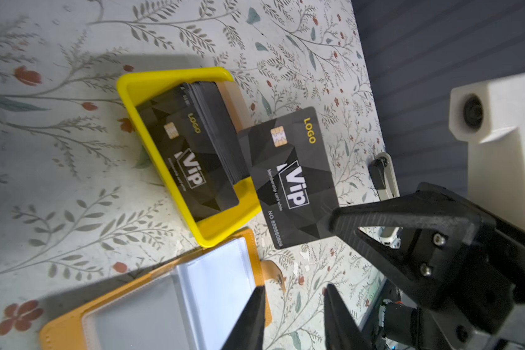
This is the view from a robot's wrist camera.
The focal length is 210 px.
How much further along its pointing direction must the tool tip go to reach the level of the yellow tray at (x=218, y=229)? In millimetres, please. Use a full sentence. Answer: For the fingertips to be even with the yellow tray at (x=218, y=229), the arm must advance 84 mm.
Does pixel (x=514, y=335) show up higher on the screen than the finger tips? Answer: No.
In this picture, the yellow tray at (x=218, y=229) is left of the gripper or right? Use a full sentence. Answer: Compared with the jaws, the yellow tray at (x=218, y=229) is off to the left.
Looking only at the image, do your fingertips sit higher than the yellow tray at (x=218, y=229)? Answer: No.
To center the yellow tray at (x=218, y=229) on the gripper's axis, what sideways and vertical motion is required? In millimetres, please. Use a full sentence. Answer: Aligning the claw with the yellow tray at (x=218, y=229) in the gripper's own frame takes 64 mm to the left and 33 mm down.
